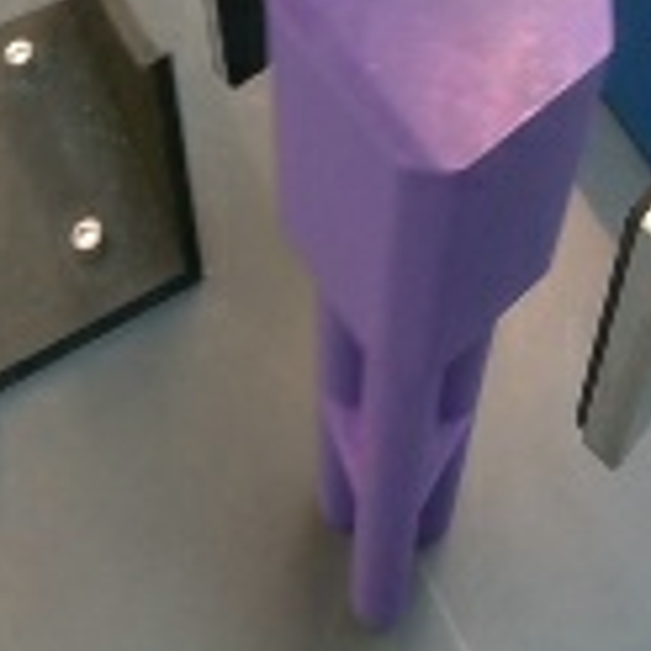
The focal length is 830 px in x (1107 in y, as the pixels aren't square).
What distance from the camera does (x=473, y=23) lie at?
0.400ft

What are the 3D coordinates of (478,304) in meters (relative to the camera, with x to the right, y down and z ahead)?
(0.026, -0.003, 0.138)

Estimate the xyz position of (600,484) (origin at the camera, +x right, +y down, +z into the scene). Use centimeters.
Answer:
(8.7, 3.8, 25.4)

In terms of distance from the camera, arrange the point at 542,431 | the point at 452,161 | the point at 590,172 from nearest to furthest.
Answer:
1. the point at 452,161
2. the point at 542,431
3. the point at 590,172

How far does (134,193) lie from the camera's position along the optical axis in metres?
0.296

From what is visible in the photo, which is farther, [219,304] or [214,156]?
[214,156]

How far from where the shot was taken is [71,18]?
33.5 centimetres

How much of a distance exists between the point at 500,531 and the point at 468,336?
0.117m

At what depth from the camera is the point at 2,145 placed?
305 mm

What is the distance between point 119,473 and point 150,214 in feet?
0.238

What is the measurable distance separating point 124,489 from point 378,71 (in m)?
0.165

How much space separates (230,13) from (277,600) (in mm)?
130

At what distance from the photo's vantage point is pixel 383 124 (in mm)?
115

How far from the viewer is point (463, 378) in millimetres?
189

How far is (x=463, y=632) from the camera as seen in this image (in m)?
0.234

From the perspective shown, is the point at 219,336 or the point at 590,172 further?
the point at 590,172

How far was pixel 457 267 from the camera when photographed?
0.126 meters

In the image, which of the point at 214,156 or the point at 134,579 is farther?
the point at 214,156

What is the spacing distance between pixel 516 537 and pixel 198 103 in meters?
0.174

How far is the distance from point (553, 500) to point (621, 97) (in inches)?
5.30

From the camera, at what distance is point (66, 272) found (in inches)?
11.08

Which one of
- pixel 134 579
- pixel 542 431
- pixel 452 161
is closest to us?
pixel 452 161

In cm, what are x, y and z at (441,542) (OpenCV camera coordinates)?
(3.5, 4.9, 24.6)
